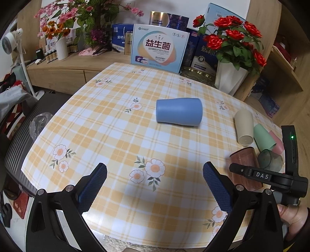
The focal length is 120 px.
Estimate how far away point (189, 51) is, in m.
0.566
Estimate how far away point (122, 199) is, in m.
0.176
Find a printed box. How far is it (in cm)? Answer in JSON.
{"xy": [159, 48], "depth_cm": 49.8}
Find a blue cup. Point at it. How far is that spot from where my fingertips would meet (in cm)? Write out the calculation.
Where the fingertips would meet: at (154, 159), depth ≈ 13.1 cm
Blue cup: at (179, 112), depth ≈ 26.2 cm
Ahead = object depth - fingertip depth = 26.2 - 13.1 = 13.1 cm
Right of the fingertips ≈ 5.7 cm
Down from the fingertips ≈ -7.1 cm
Distance = √(ahead² + right² + down²) = √(13.1² + 5.7² + (-7.1)²) = 16.0 cm
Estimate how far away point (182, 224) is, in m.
0.158
